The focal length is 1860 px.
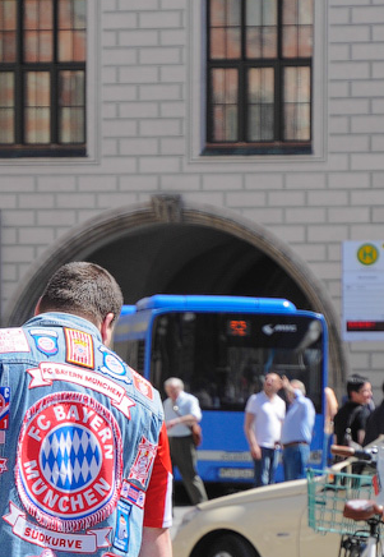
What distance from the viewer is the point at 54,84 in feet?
110

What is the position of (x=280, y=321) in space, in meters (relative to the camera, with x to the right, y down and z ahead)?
(1.28, 0.62, 27.08)

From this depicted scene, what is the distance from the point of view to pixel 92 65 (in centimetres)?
3339

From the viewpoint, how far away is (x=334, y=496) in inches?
339

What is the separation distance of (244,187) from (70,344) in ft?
94.6

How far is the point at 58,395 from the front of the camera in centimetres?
431

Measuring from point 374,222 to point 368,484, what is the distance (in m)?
24.4

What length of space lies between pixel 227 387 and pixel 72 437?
2214cm

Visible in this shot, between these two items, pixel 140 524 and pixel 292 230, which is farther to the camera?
pixel 292 230

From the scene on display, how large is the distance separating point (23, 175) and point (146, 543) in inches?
1154

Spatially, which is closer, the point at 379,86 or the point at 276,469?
the point at 276,469

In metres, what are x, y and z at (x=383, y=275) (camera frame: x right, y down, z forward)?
(2.18, -0.03, 21.20)

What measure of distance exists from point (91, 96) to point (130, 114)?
776mm

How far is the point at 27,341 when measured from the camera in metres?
4.34

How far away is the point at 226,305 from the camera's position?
2675cm

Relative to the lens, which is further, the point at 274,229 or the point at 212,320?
the point at 274,229

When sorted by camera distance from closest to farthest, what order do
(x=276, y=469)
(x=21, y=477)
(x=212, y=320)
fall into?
(x=21, y=477) < (x=276, y=469) < (x=212, y=320)

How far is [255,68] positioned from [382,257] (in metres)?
12.8

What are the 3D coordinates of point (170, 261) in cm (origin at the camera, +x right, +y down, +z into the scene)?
(-44, -35, 3755)

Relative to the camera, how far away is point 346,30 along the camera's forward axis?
108ft

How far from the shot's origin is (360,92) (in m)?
32.8

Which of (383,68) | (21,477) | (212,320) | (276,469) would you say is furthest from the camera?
(383,68)

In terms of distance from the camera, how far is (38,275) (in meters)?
33.5
